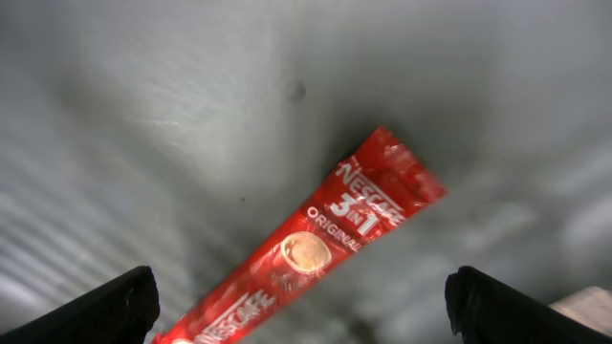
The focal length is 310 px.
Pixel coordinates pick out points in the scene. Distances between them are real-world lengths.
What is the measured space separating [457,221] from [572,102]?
0.049 meters

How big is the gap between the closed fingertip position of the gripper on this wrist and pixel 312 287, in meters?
0.036

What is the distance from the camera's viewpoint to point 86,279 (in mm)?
141

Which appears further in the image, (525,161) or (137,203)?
(137,203)

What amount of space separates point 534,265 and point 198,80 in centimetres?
13.6

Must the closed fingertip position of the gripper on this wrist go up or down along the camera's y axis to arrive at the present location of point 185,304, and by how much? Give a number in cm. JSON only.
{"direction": "down", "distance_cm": 2.7}

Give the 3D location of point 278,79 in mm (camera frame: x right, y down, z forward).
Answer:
(-9, -29, 96)

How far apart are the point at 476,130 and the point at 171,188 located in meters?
0.108

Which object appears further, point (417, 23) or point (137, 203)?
point (137, 203)

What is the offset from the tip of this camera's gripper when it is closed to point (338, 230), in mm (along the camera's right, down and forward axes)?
(12, -13, 15)

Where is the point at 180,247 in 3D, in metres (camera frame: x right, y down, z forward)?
(-0.052, 0.031, 0.128)

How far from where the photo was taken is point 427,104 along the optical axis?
95mm

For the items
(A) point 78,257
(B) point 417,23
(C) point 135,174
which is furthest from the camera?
(A) point 78,257

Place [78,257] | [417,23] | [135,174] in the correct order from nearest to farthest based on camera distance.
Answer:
[417,23], [135,174], [78,257]

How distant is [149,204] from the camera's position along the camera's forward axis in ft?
0.394

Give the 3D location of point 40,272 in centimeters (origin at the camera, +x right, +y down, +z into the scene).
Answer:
(-12.2, 4.6, 14.1)

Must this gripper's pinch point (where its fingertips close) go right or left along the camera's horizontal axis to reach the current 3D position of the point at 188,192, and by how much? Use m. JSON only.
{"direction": "left", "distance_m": 0.043}

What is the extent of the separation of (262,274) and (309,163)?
0.165 feet

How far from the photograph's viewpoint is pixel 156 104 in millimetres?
103

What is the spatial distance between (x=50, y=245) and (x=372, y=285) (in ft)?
0.456

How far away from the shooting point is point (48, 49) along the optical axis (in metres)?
0.098

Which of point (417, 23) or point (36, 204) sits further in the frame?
point (36, 204)

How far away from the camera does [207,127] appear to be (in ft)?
0.344

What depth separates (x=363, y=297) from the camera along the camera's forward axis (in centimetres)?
12.9

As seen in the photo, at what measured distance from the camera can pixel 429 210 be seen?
4.32 inches

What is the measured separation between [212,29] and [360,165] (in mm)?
61

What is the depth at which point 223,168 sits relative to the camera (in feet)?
0.364
